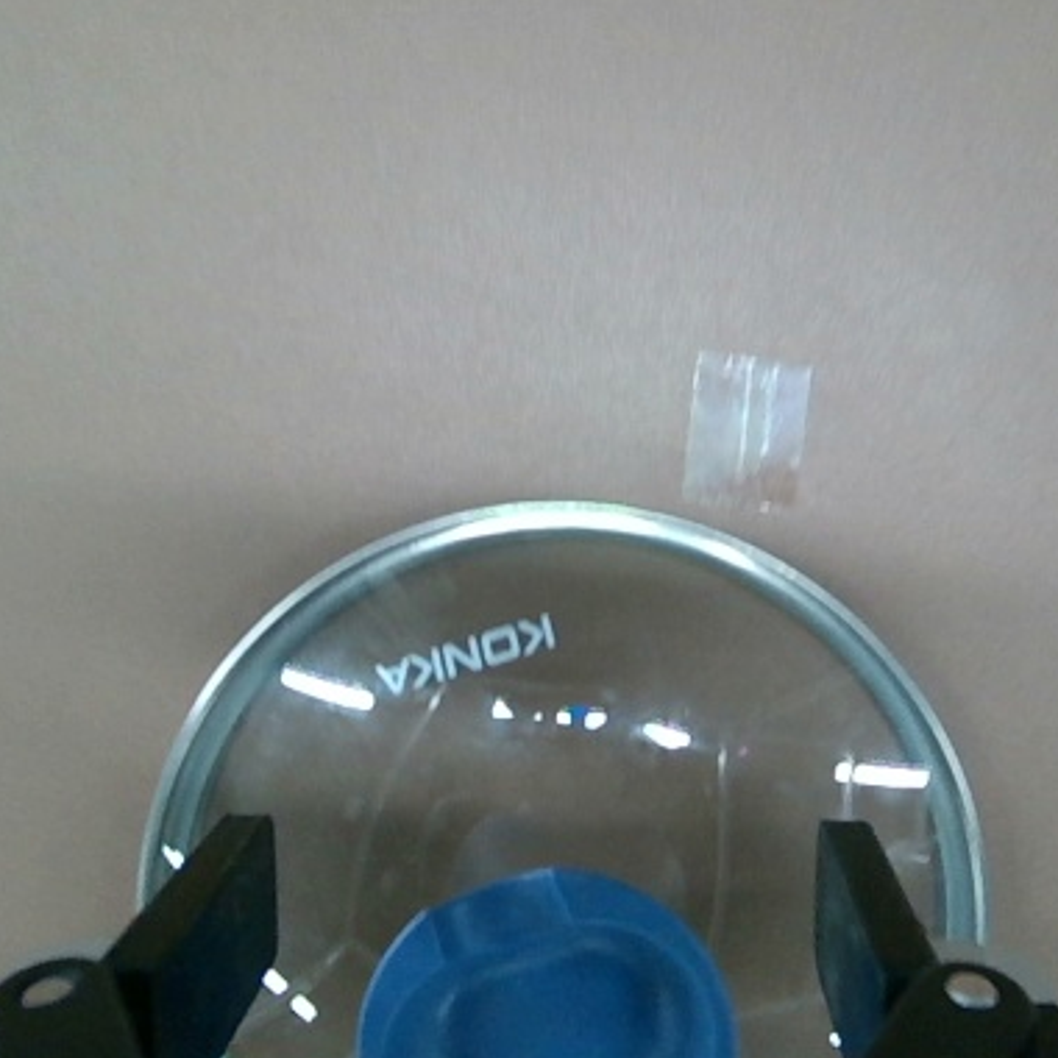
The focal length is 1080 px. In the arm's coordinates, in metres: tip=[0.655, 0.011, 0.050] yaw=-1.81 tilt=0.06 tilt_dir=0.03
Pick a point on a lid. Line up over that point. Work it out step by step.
Lid: at (549, 672)
Spot straight below the gripper: (570, 739)
Gap right in the image ~ -0.005 m
Gap up in the image ~ 0.014 m
Image right, in the arm's axes = (cos(yaw), sin(yaw)) = (cos(-1.81), sin(-1.81)) = (-0.237, -0.972)
Image up, in the arm's axes = (-sin(yaw), cos(yaw)) = (0.972, -0.237)
Move = gap right * image right + gap up * image up = -0.005 * (-0.237, -0.972) + 0.014 * (0.972, -0.237) = (0.015, 0.002) m
New position = tip + move = (0.655, 0.011) + (0.015, 0.002) = (0.670, 0.013) m
Distance to move = sqrt(0.015**2 + 0.002**2) = 0.015 m
Lined up before moving (within 0.02 m)? 0.015 < 0.02, so yes
